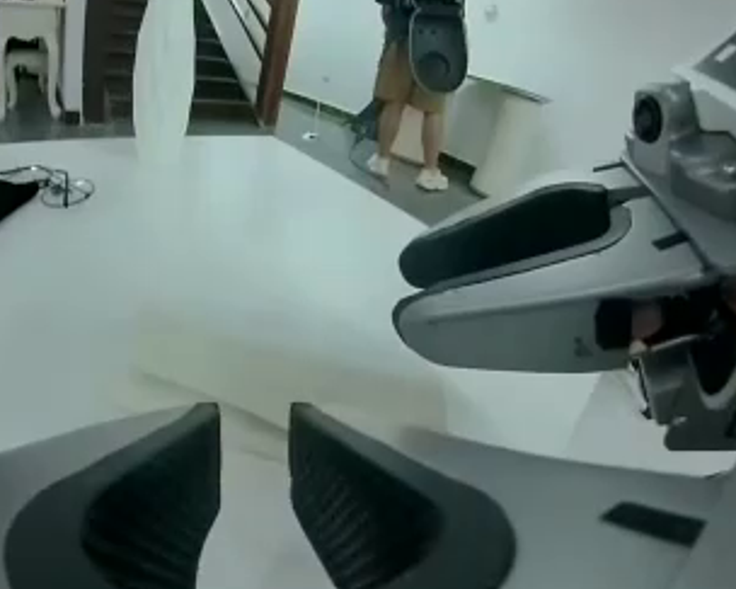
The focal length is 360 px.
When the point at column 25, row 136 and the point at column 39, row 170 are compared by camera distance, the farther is the point at column 25, row 136.
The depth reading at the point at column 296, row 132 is two hundred sixty-six centimetres.
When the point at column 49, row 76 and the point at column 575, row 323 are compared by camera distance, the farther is the point at column 49, row 76.
